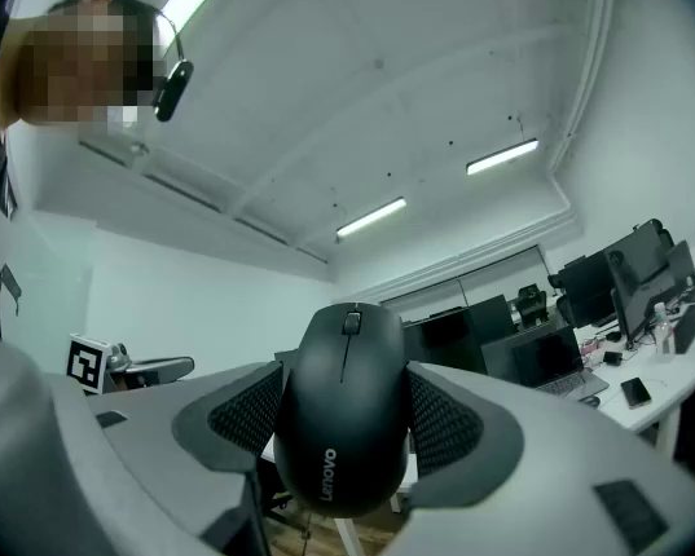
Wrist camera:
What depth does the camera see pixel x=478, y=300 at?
Maybe 374 cm.

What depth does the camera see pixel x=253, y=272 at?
Maybe 292 cm.

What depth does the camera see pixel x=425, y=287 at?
Maybe 432 cm.

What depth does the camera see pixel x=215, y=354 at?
Maybe 198 cm.

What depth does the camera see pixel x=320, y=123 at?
Maybe 191 cm.

